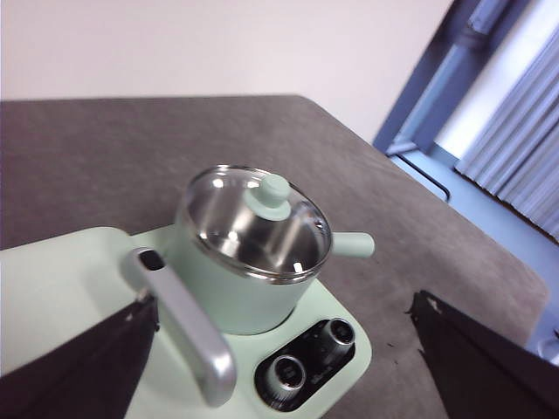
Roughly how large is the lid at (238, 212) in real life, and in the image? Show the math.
Actual size ≈ 14.9 cm
Opposite edges: (192, 181), (319, 266)
Size in the image = √((319 − 192)² + (266 − 181)²) = 153 px
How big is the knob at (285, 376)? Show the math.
Actual size ≈ 3.6 cm
Opposite edges: (270, 392), (300, 362)
Size in the image = √((300 − 270)² + (392 − 362)²) = 42 px
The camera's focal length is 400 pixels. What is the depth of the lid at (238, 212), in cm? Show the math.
Distance = focal length × actual size / size in the image = 400 × 14.9 / 153 = 39.0 cm
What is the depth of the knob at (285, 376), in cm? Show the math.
Distance = focal length × actual size / size in the image = 400 × 3.6 / 42 = 34.3 cm
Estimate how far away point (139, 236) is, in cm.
43.0
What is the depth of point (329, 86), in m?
1.237
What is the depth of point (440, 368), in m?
0.103
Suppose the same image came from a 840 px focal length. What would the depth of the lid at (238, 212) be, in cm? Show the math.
Distance = focal length × actual size / size in the image = 840 × 14.9 / 153 = 81.8 cm
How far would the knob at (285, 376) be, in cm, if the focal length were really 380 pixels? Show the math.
Distance = focal length × actual size / size in the image = 380 × 3.6 / 42 = 32.6 cm
